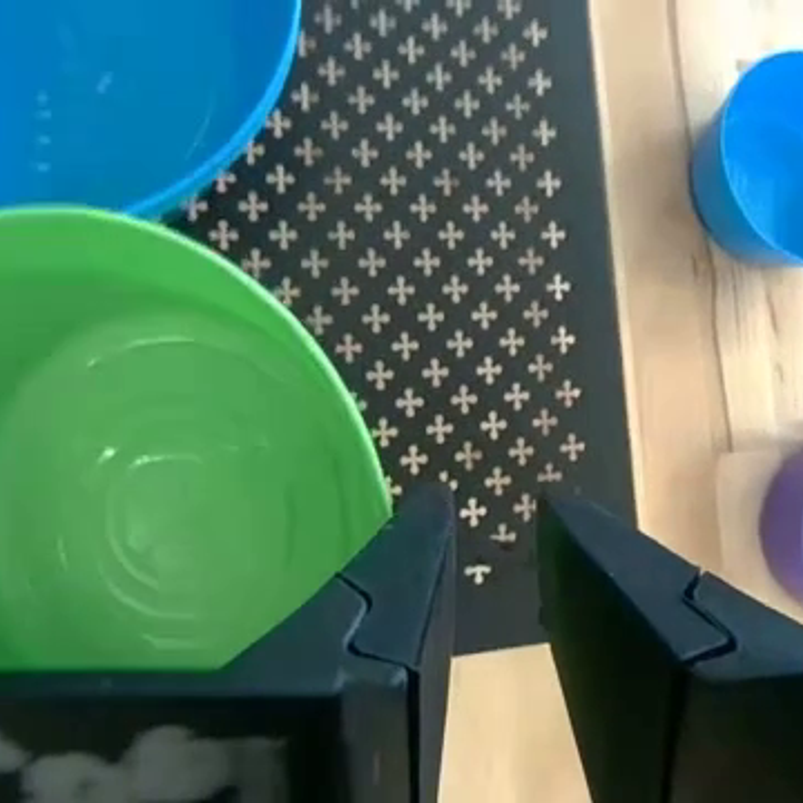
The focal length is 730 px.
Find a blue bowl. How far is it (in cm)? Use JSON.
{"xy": [797, 155], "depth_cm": 42.7}
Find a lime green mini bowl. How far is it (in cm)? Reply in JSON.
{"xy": [59, 480], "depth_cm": 15.8}
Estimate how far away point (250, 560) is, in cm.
16.7
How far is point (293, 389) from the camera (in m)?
0.15
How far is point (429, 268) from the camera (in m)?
0.21
